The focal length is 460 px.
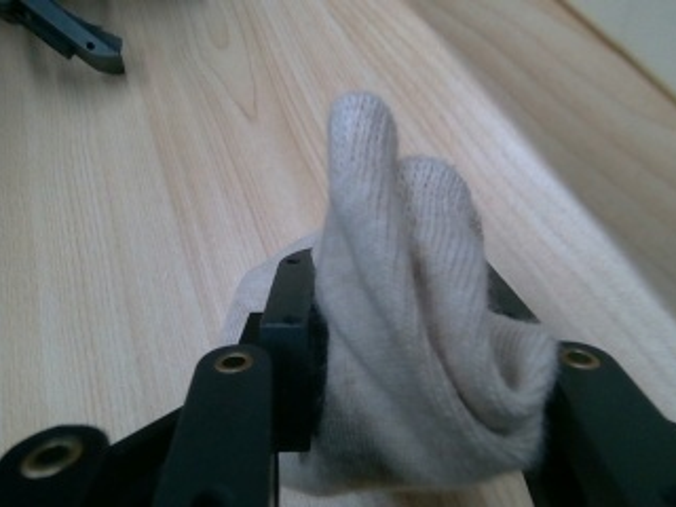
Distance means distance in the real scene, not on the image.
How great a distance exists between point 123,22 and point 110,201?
114 mm

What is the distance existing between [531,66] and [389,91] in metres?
0.049

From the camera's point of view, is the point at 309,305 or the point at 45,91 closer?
the point at 309,305

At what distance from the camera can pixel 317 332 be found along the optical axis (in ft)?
0.266

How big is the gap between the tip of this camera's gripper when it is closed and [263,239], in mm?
59

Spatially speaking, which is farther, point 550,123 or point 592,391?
point 550,123

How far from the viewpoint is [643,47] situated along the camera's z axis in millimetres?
136

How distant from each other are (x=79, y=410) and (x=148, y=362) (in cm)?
2.8

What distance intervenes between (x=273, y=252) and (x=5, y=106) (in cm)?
18.5

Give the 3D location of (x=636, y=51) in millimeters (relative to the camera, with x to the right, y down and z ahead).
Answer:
(92, -62, 139)

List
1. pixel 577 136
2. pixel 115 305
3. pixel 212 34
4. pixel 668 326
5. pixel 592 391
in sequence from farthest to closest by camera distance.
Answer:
pixel 212 34 > pixel 115 305 > pixel 577 136 > pixel 668 326 > pixel 592 391

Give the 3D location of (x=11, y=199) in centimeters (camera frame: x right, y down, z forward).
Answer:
(-14.4, -2.4, 20.2)

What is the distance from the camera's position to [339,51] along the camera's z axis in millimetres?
185

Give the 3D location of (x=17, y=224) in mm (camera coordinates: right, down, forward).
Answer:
(-136, -12, 194)

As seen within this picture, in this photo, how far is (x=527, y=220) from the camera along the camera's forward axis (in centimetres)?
13.5

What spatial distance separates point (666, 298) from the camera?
0.117 meters

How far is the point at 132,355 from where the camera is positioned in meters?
0.152

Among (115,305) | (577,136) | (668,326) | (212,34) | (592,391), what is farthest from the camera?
(212,34)

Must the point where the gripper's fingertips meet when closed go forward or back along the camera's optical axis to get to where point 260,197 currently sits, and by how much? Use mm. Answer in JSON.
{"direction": "forward", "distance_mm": 53}

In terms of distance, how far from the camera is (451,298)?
0.225 ft

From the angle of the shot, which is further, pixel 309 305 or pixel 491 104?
pixel 491 104

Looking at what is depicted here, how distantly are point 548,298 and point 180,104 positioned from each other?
16.4cm

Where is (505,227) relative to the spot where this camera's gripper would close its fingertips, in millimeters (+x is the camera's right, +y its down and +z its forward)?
(40, -16, 24)

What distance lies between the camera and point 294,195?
0.530 feet

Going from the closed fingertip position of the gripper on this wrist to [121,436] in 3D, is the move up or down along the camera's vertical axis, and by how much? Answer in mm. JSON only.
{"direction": "down", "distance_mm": 48}

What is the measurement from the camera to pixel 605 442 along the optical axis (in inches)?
2.10
